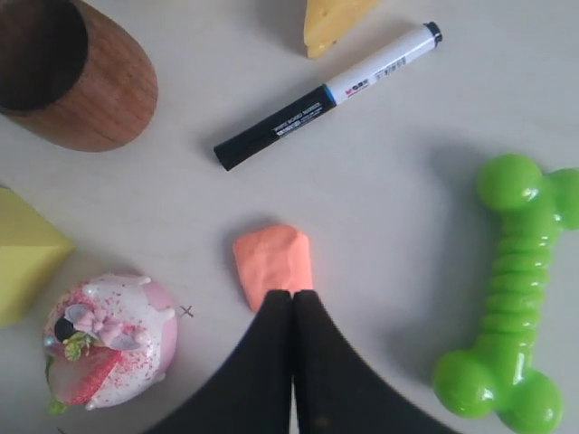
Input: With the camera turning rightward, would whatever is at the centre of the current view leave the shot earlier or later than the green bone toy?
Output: Earlier.
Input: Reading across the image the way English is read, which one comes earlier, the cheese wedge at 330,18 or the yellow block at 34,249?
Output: The yellow block.
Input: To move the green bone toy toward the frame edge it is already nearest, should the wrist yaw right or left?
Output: Left.
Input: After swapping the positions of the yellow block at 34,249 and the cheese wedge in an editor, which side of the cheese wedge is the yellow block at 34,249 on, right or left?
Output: Right.
